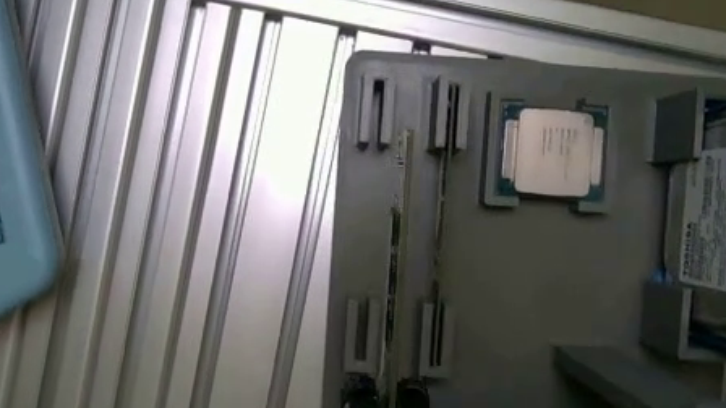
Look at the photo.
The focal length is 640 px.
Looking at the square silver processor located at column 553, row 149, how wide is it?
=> About 5.0 cm across.
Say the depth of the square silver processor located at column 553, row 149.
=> I'd say 30.9 cm.
